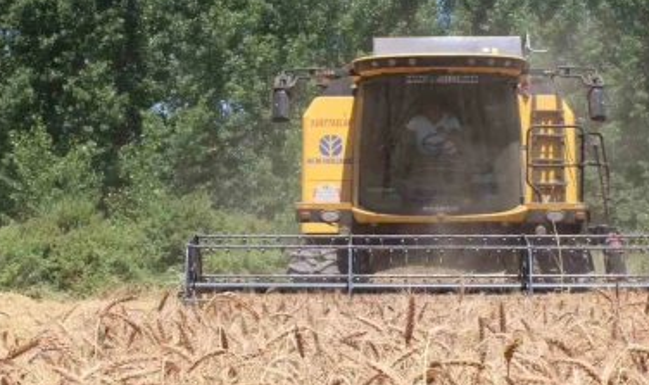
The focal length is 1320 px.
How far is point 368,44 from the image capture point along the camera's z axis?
3184cm

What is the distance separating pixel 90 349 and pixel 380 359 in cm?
150

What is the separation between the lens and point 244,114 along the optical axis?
28.7 meters

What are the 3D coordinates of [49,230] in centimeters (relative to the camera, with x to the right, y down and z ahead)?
(-391, 54, 1899)

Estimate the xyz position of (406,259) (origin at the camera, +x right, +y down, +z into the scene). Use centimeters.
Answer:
(70, 58, 1128)

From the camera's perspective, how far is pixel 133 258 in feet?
58.8

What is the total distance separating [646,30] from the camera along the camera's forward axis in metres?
31.0

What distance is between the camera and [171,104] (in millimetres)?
29979

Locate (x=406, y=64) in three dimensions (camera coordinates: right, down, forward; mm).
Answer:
(739, -1151, 11911)

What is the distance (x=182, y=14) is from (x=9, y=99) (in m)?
4.89

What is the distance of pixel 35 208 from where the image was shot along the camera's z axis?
80.4 ft

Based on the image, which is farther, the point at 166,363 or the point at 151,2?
the point at 151,2

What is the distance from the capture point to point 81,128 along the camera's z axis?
2926 centimetres

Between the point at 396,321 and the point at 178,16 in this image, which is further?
the point at 178,16

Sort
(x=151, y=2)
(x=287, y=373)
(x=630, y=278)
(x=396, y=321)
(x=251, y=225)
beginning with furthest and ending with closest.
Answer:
(x=151, y=2) > (x=251, y=225) > (x=630, y=278) > (x=396, y=321) > (x=287, y=373)

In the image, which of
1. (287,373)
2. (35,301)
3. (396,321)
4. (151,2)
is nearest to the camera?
(287,373)

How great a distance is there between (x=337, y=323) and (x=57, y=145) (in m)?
24.3

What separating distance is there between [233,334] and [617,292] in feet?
8.00

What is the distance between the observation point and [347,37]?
31216mm

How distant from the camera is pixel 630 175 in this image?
98.8 feet

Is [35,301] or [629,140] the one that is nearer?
[35,301]

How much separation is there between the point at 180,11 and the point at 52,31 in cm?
316

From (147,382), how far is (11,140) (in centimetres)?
2385
